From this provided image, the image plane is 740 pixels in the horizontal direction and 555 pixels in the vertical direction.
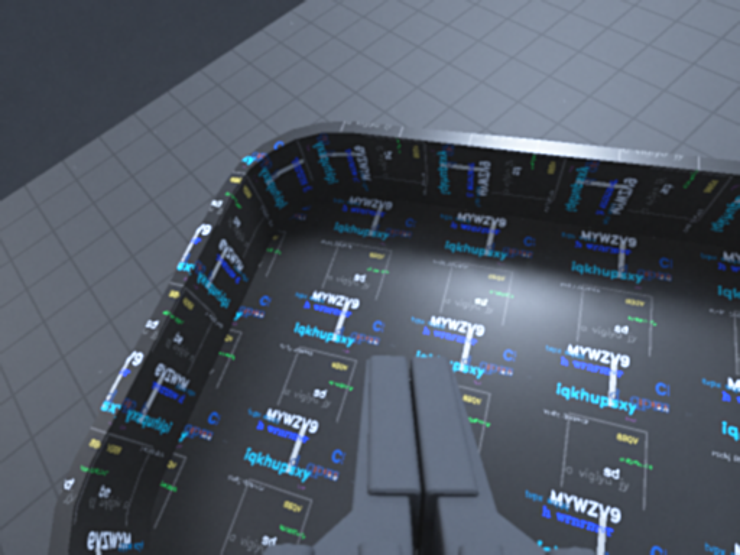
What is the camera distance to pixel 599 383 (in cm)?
21.7

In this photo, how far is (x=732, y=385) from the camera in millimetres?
208

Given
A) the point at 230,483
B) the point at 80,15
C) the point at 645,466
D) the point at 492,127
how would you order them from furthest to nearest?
1. the point at 80,15
2. the point at 492,127
3. the point at 230,483
4. the point at 645,466

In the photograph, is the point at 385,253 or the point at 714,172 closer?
the point at 714,172

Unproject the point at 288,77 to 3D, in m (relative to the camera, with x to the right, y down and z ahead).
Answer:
(-0.063, -0.153, 0.362)

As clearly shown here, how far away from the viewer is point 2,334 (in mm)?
286

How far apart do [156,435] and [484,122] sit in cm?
26.2

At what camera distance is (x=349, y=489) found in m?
0.212

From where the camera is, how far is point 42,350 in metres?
0.276

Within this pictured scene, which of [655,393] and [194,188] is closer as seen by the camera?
[655,393]

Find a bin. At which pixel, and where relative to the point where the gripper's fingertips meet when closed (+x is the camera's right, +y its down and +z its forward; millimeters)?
[470, 272], offset (44, -34, 127)

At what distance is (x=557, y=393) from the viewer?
218 millimetres

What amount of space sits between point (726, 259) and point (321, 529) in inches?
9.22

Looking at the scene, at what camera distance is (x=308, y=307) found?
25.9 centimetres

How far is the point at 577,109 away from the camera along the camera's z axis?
0.303 meters

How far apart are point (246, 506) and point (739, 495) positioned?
20.6 centimetres

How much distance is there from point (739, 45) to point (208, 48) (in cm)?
177.0

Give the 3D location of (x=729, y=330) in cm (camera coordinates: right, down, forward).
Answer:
(16.7, 2.5, 22.0)
